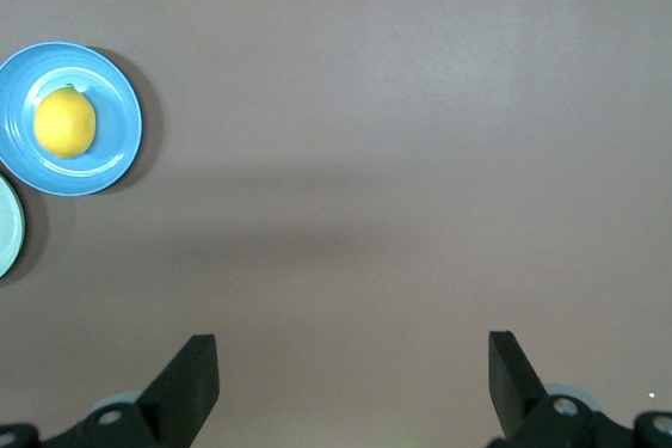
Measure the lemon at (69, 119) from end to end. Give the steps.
Real size ≈ 7.6 cm
Edges: (42, 147), (87, 101)
Apparent size = √((87 − 42)² + (147 − 101)²) = 64 px
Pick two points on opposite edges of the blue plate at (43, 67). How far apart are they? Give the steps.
Real size ≈ 19.7 cm
Edges: (71, 43), (71, 195)
Apparent size = 195 − 43 = 152 px
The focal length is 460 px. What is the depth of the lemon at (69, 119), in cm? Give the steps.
Depth = focal length × real size / apparent size = 460 × 7.6 / 64 = 54.6 cm
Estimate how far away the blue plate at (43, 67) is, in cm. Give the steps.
Depth = focal length × real size / apparent size = 460 × 19.7 / 152 = 59.6 cm
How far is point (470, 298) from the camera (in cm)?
65.6
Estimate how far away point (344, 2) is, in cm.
59.7
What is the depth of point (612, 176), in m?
0.633
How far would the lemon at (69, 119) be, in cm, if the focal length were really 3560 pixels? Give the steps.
Depth = focal length × real size / apparent size = 3560 × 7.6 / 64 = 422.8 cm
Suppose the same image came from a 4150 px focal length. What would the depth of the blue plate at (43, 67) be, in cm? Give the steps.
Depth = focal length × real size / apparent size = 4150 × 19.7 / 152 = 537.9 cm
